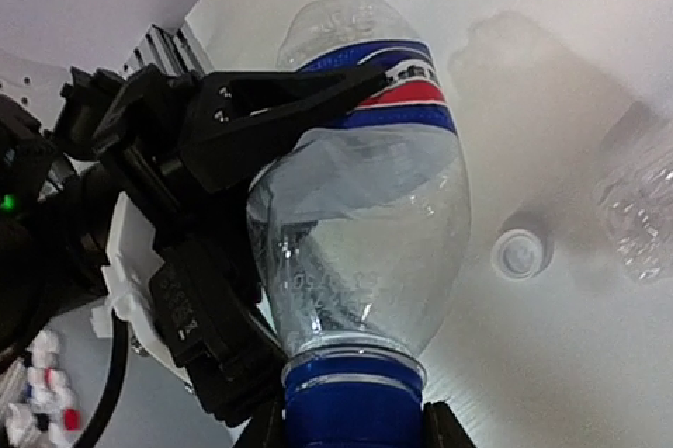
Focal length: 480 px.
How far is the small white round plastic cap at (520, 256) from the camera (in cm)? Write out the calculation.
Actual span: about 3.2 cm
Endpoints: (520, 229), (520, 280)
Span in pixels = 280 - 229 = 51 px
Distance = focal length * actual span / span in pixels = 480 * 3.2 / 51 = 30.1 cm
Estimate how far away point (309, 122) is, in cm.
16.7
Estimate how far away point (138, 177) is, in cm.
16.1
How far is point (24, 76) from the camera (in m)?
0.349
